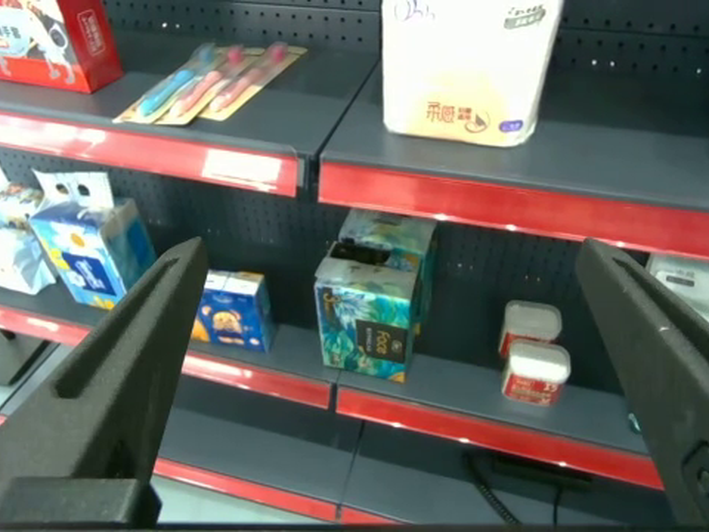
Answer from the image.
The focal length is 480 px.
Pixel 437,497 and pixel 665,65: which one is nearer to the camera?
Pixel 665,65
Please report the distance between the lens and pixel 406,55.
466 mm
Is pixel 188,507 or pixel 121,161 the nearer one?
Pixel 121,161
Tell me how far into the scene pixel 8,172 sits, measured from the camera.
1035 mm
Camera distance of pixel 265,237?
896 mm
